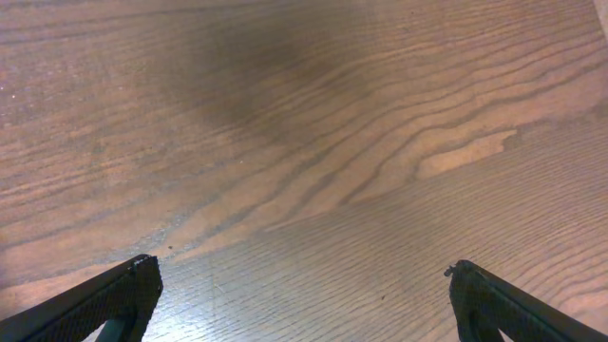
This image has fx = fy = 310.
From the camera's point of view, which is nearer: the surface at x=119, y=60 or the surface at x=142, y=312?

the surface at x=142, y=312

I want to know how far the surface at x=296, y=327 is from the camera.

9.9 in

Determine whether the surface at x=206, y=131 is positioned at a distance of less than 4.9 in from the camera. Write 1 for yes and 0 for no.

0

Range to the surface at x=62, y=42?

9.3 in

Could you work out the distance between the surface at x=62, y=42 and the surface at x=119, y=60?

1.7 in

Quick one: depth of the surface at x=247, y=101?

10.2 in

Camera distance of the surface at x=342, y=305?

10.2 in

